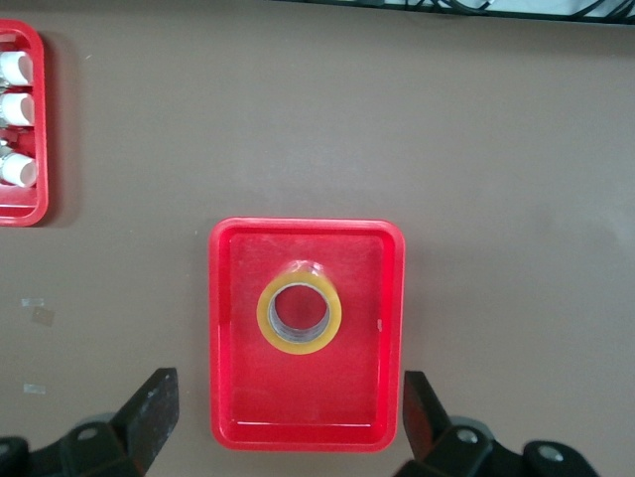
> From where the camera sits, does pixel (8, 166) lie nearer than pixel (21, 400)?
Yep.
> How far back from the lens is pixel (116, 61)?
20.7 inches.
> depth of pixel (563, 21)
20.6 inches.
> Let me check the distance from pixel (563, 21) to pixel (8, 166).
30.2 inches.
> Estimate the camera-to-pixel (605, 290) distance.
22.0 inches.
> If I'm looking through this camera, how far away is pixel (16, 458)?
3.8 inches.
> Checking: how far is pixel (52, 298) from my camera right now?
21.9 inches.
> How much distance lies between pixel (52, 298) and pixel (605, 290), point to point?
32.0 inches.
